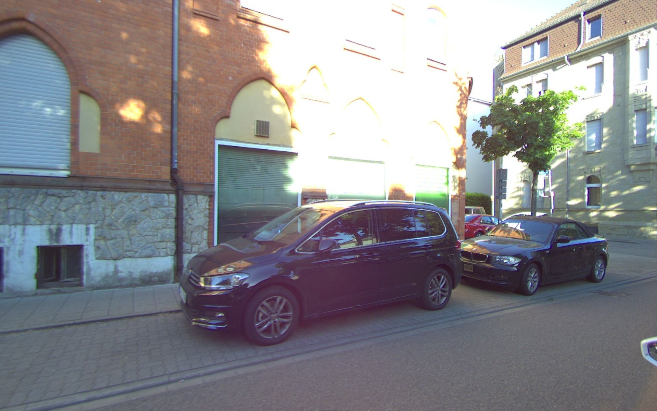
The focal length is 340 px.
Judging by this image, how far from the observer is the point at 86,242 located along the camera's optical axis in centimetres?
573

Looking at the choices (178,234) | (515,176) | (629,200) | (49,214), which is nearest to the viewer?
(49,214)

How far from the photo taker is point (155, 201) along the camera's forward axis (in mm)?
6241

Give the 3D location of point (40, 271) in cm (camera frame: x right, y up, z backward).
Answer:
(-486, -102, -563)

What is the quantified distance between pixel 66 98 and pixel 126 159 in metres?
1.29

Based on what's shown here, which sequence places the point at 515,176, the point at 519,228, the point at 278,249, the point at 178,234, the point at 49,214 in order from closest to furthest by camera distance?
the point at 278,249
the point at 49,214
the point at 178,234
the point at 519,228
the point at 515,176

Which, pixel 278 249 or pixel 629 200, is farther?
pixel 629 200

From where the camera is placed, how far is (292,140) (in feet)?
26.5

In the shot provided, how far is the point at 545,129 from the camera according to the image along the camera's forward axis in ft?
47.4

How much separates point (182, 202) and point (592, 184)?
1187 inches

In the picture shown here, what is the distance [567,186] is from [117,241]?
87.5 feet

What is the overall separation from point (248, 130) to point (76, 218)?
11.6ft

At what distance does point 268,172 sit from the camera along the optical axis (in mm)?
33175

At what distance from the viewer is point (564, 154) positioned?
23562mm

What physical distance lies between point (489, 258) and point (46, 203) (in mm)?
7789

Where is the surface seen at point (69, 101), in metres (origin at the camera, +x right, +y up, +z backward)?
(-4.40, 1.72, -5.68)

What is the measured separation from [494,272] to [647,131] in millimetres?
20866

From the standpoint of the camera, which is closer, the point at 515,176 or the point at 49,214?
the point at 49,214

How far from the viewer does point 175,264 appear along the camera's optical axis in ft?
21.4

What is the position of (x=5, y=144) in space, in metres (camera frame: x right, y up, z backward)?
(-5.22, 0.98, -5.41)

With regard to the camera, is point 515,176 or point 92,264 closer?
point 92,264

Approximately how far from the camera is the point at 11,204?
17.1ft

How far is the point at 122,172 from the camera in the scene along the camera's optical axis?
6037mm
